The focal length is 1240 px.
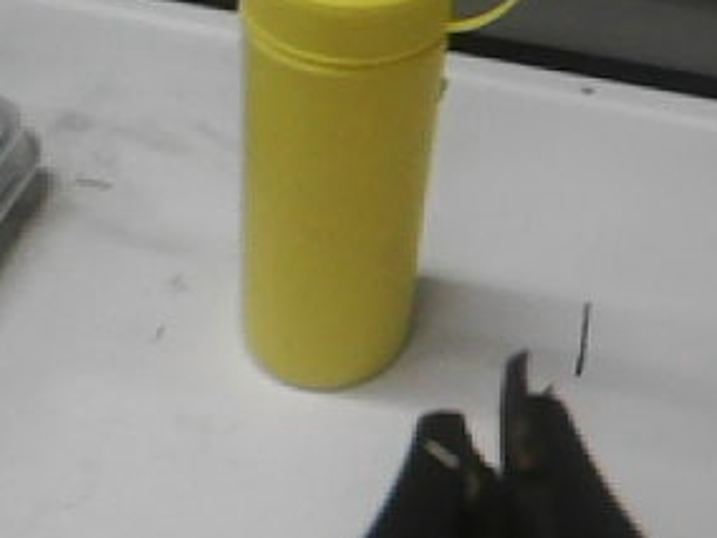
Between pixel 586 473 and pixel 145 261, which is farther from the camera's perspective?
pixel 145 261

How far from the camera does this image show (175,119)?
1.804 ft

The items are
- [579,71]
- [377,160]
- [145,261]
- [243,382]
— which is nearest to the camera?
[377,160]

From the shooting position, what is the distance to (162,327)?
1.533 feet

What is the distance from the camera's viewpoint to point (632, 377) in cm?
46.1

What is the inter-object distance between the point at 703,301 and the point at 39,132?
0.937 feet

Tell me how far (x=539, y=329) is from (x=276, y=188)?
5.44 inches

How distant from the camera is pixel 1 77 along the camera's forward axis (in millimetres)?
563

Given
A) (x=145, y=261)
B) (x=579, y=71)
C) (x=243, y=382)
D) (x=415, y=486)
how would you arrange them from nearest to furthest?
(x=415, y=486) < (x=243, y=382) < (x=145, y=261) < (x=579, y=71)

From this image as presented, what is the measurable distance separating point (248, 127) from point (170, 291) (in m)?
0.116

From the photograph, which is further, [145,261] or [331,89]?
[145,261]

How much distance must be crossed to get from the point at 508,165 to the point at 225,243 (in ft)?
0.429

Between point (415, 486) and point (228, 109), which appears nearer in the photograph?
point (415, 486)

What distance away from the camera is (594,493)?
0.311ft

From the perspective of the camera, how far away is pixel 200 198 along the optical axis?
516 millimetres

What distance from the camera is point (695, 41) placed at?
0.570 metres

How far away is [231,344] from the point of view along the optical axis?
46.2 cm

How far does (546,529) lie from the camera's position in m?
0.090

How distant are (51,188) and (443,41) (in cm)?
21.7

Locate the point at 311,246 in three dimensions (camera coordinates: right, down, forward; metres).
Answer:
(-0.015, -0.007, 0.399)

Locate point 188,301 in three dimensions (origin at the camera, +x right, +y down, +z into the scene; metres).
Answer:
(-0.063, 0.012, 0.476)

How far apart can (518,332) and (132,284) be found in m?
0.147

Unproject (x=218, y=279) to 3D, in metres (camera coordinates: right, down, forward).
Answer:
(-0.053, 0.003, 0.485)
